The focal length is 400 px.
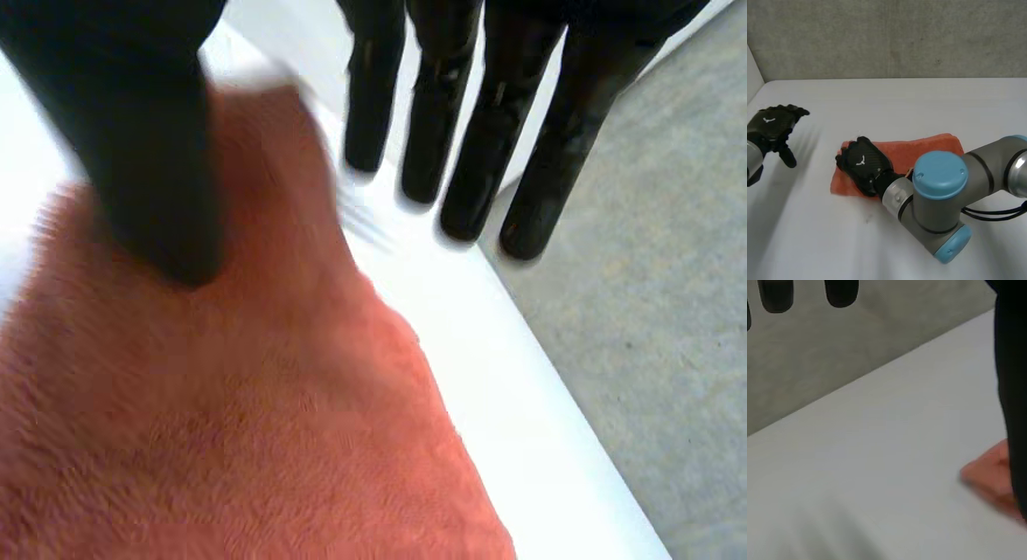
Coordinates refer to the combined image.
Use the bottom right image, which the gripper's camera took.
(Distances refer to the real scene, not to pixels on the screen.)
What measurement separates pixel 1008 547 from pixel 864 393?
416 millimetres

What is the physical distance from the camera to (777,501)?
41.2cm

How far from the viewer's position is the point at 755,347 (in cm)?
62.8

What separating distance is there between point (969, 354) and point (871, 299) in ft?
0.668

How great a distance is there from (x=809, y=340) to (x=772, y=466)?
0.253 metres

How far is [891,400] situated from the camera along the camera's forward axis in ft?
1.849

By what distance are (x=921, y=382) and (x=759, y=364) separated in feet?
0.863

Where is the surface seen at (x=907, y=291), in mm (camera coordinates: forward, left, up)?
(722, -35, 224)

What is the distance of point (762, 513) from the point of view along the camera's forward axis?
0.399 meters

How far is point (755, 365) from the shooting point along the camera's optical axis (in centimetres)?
63.3

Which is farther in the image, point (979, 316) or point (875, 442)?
point (979, 316)

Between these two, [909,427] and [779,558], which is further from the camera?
[909,427]

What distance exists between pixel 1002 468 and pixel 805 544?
17.3 centimetres

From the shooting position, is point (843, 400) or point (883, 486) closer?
point (883, 486)

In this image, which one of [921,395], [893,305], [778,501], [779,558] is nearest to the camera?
[779,558]

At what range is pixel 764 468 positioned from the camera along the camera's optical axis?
50.4 cm

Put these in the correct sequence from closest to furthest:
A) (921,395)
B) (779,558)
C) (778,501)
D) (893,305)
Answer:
(779,558)
(778,501)
(921,395)
(893,305)

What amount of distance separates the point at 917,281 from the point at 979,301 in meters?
0.139

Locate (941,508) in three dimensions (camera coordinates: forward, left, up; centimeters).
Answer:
(30.7, -4.2, -6.9)

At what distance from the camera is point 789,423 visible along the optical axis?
24.84 inches

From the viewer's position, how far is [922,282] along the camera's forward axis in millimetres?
731

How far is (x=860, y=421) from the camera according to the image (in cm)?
53.1

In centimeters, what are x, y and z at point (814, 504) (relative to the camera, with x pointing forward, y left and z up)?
(37.9, 7.2, -8.4)
